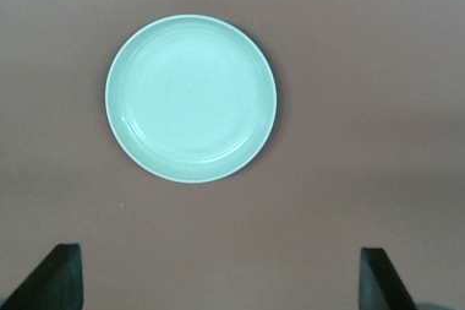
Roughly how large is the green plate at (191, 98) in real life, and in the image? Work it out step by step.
Physical size ~ 19.9 cm
Edges: (105, 99), (277, 99)
Size in the image = 277 - 105 = 172 px
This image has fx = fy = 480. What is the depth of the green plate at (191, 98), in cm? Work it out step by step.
Distance = focal length * physical size / size in the image = 480 * 19.9 / 172 = 55.5 cm
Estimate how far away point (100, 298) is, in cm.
61.9
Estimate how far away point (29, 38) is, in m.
0.567
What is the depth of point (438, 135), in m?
0.575
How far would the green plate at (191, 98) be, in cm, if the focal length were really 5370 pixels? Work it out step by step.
Distance = focal length * physical size / size in the image = 5370 * 19.9 / 172 = 621.3 cm
